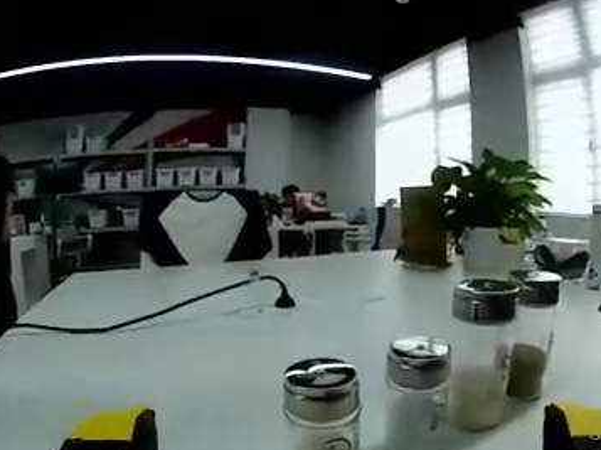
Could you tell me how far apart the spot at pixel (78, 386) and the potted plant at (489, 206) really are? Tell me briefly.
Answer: Approximately 1.014 m.
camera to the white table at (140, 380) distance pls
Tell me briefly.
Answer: About 0.342 m from the camera.
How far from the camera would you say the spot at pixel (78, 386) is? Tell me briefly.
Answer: Maybe 0.309 m.
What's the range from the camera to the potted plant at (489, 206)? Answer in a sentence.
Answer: Its depth is about 0.906 m.
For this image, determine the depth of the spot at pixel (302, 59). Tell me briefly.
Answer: Somewhere near 3.976 m.
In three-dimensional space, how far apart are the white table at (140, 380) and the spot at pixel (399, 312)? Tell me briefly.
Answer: Around 0.426 m, point to point.
